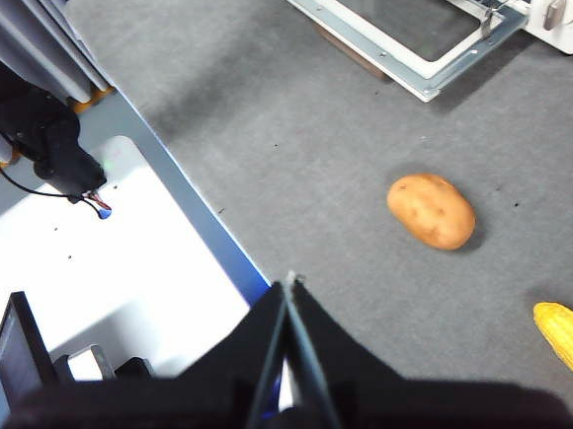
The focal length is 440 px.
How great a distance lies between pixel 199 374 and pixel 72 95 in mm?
1881

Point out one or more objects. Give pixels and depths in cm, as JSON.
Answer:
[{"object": "table", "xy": [290, 118], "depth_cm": 57.4}, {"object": "oven", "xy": [562, 11], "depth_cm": 45.1}]

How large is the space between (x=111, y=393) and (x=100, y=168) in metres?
0.586

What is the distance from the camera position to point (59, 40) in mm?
1518

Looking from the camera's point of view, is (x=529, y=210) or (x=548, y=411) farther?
(x=529, y=210)

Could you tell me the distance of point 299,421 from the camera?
0.075 meters

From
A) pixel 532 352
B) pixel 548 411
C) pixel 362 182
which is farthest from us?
pixel 362 182

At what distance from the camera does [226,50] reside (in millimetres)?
649

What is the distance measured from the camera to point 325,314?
107 millimetres

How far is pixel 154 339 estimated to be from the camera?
0.491 metres

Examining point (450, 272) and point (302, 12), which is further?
point (302, 12)

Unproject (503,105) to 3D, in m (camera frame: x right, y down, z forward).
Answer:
(0.252, -0.128, 0.516)

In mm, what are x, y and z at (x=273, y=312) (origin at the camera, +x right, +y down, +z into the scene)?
(-3, 23, 107)

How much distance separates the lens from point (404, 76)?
0.509 meters

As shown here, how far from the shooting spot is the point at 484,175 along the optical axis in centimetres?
48.6

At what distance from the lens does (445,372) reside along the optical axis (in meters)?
0.418

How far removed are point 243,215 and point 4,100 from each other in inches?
10.73

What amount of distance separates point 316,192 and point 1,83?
0.346m
